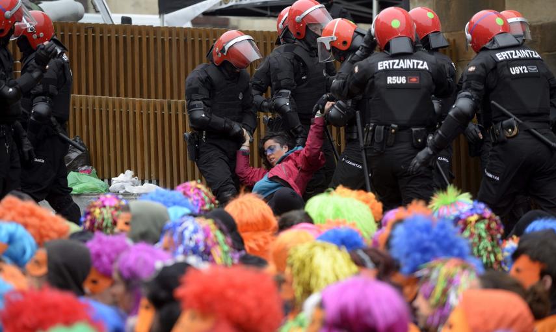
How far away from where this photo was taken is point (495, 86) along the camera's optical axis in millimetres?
15539

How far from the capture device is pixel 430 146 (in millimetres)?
14641

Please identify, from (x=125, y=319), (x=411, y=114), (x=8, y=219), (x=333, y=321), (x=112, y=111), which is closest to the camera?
(x=333, y=321)

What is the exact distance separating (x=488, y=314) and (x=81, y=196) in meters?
16.2

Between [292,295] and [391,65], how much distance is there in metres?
7.57

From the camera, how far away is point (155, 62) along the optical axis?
2475cm

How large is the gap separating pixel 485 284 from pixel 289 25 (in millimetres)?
12349

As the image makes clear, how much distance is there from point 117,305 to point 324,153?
10772mm

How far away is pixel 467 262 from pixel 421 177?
7.12 metres

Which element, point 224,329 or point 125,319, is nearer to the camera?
point 224,329

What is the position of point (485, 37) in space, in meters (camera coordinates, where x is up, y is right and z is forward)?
(1.06, 1.71, 16.03)

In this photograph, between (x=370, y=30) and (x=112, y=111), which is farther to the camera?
(x=112, y=111)

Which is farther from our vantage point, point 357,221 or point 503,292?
point 357,221

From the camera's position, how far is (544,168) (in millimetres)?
15336

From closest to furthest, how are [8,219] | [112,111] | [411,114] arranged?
[8,219] → [411,114] → [112,111]

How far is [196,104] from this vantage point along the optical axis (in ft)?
59.2

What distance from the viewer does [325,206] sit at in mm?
10789

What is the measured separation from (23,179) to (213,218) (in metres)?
8.91

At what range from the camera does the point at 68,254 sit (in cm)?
800

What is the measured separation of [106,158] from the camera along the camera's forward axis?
24.2 metres

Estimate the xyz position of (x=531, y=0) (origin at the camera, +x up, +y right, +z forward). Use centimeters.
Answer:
(198, 305, 2339)

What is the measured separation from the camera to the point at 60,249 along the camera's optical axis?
8000 millimetres

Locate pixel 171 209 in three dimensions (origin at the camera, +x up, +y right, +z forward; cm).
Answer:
(-23, -58, 1057)
